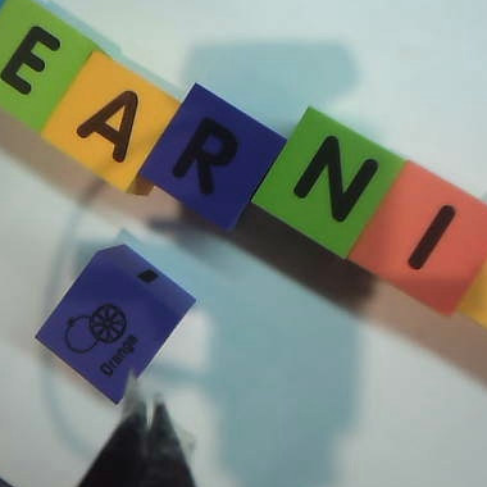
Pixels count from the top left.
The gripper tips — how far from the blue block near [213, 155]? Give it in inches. 7.3
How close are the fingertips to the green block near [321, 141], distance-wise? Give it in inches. 7.6
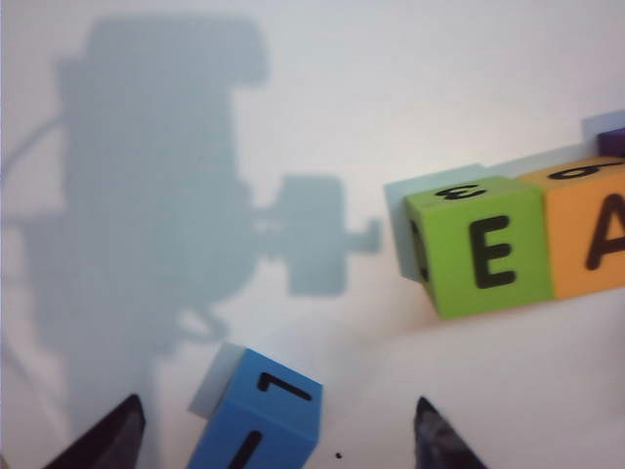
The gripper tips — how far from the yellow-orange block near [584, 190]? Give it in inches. 5.9
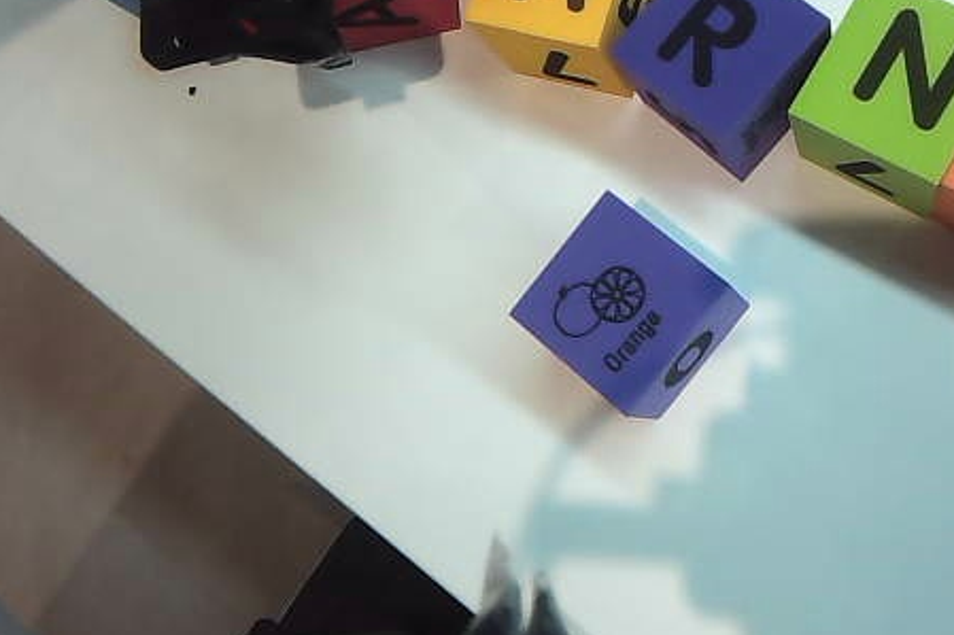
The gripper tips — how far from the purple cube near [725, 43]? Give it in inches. 9.5
